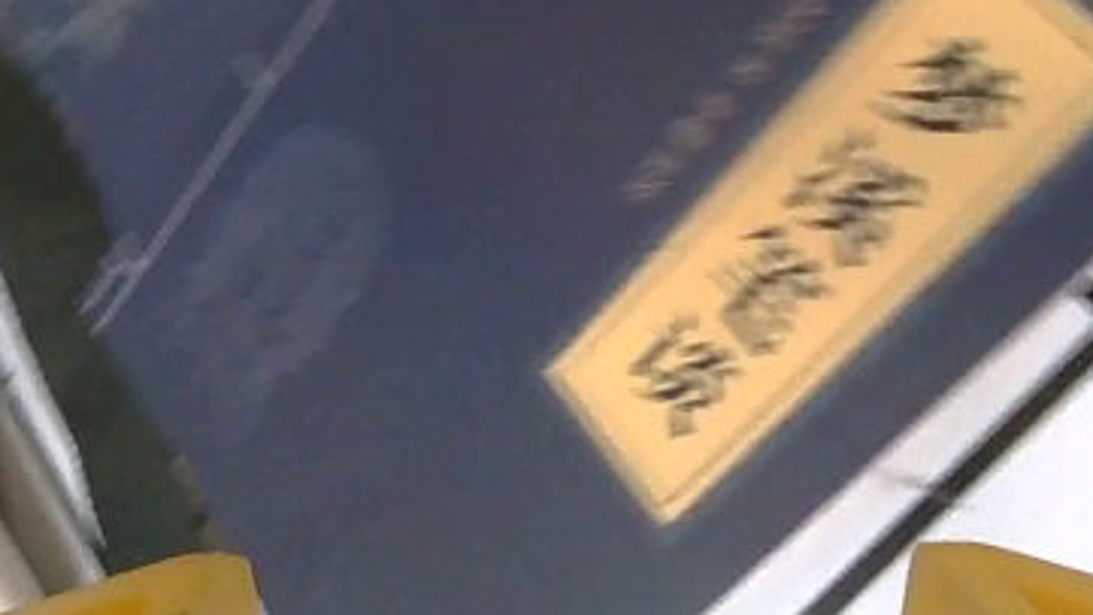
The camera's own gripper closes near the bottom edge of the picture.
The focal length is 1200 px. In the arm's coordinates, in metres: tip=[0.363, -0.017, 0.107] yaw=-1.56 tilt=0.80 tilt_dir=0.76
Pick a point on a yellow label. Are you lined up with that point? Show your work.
Yellow label: at (982, 74)
Spot straight below the gripper: (955, 455)
Offset right in the image ≈ 0.012 m
Offset up in the image ≈ 0.051 m
Image right, in the arm's axes = (cos(yaw), sin(yaw)) = (cos(-1.56), sin(-1.56)) = (0.011, -1.000)
Image up, in the arm's axes = (-sin(yaw), cos(yaw)) = (1.000, 0.011)
Move = offset right × image right + offset up × image up = 0.012 × (0.011, -1.000) + 0.051 × (1.000, 0.011) = (0.051, -0.011) m
Target = tip + move = (0.363, -0.017) + (0.051, -0.011) = (0.414, -0.028) m
Length of the move = √(0.051² + (-0.011)²) = 0.052 m
Lined up (within 0.02 m)? 0.052 ≥ 0.02, so no
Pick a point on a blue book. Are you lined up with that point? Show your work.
Blue book: at (740, 65)
Spot straight below the gripper: (955, 455)
Offset right in the image ≈ -0.022 m
Offset up in the image ≈ 0.056 m
Image right, in the arm's axes = (cos(yaw), sin(yaw)) = (cos(-1.56), sin(-1.56)) = (0.011, -1.000)
Image up, in the arm's axes = (-sin(yaw), cos(yaw)) = (1.000, 0.011)
Move = offset right × image right + offset up × image up = -0.022 × (0.011, -1.000) + 0.056 × (1.000, 0.011) = (0.056, 0.023) m
Target = tip + move = (0.363, -0.017) + (0.056, 0.023) = (0.419, 0.006) m
Length of the move = √(0.056² + 0.023²) = 0.061 m
Lined up (within 0.02 m)? 0.061 ≥ 0.02, so no
